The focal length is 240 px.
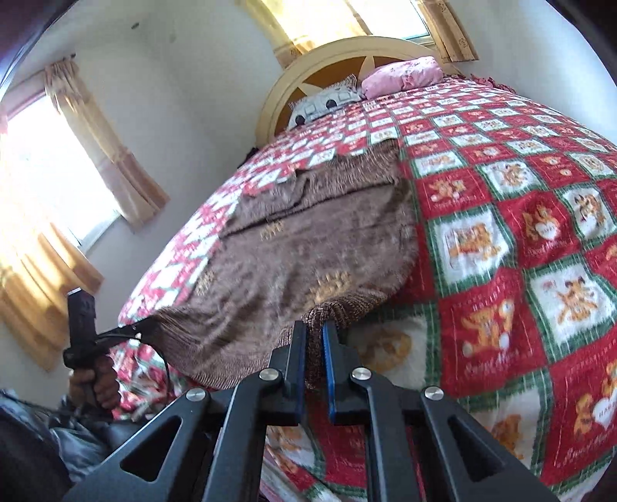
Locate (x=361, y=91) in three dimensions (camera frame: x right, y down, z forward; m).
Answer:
(0.356, -1.210, 1.314)

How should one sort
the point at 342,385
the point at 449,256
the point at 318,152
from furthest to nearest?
the point at 318,152
the point at 449,256
the point at 342,385

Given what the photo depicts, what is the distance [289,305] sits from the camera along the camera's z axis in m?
0.269

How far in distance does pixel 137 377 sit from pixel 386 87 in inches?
69.07

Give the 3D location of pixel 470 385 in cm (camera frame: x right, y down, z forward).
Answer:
(10.4, 7.8, 11.3)

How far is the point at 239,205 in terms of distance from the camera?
1.993 ft

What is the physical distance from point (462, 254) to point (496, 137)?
34.9cm

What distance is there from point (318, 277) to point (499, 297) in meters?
0.192

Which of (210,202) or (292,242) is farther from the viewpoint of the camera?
(210,202)

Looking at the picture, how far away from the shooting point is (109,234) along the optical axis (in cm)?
121.4

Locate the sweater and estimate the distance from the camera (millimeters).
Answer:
[293, 263], 316 millimeters

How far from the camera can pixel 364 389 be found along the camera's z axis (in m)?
0.067

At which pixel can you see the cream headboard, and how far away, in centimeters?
(347,62), 132.1 centimeters

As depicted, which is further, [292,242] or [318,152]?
[318,152]

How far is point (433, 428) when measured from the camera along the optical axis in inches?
1.82

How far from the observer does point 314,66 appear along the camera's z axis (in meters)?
1.403

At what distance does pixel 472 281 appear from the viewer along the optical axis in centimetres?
17.2

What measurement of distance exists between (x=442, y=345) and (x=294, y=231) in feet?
0.912

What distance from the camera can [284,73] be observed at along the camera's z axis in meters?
1.496
